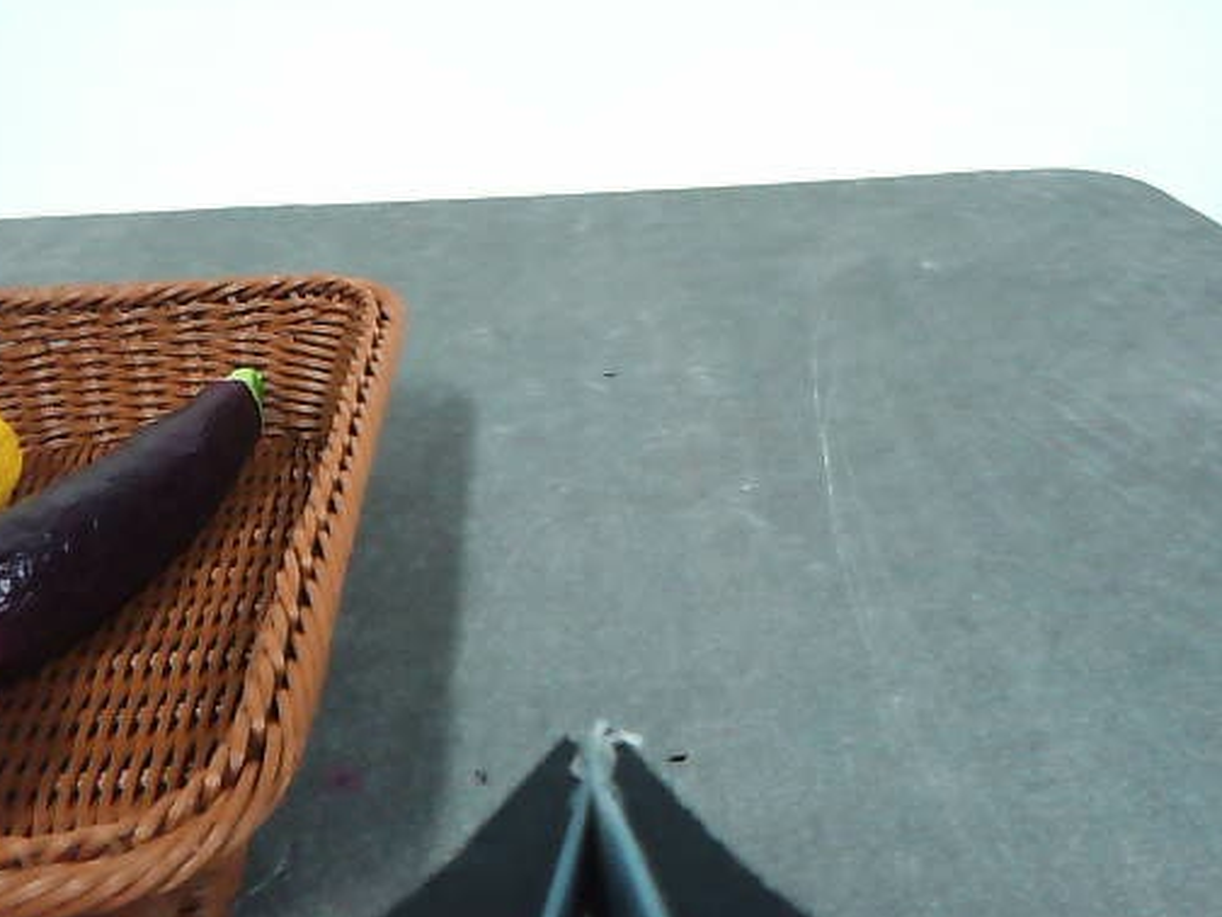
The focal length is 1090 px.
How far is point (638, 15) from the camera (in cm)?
65.6
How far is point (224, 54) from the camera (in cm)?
64.6
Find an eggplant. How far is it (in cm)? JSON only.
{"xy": [20, 583], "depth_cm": 28.1}
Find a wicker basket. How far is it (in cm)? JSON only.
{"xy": [112, 770], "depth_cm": 27.7}
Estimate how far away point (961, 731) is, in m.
0.301
